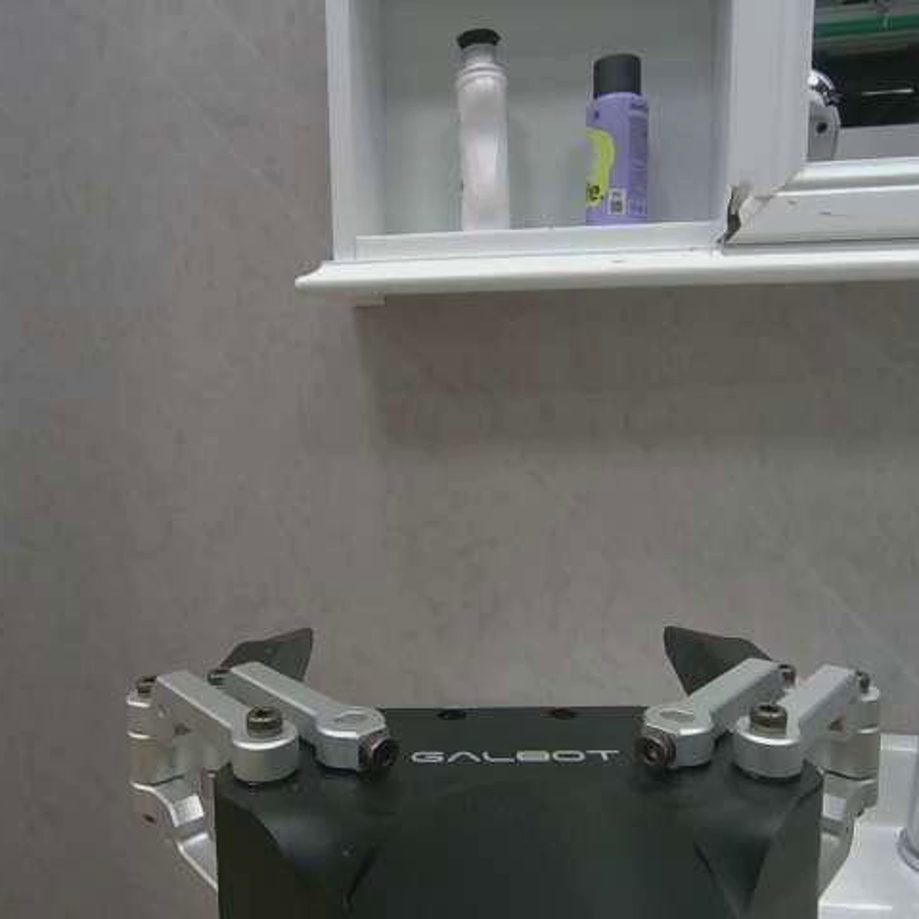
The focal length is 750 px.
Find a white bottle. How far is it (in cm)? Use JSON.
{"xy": [479, 81], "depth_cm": 53.4}
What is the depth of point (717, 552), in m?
0.617
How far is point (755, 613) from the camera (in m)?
0.619
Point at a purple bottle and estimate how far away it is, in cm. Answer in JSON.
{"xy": [615, 110], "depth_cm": 51.3}
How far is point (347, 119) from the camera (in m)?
0.534
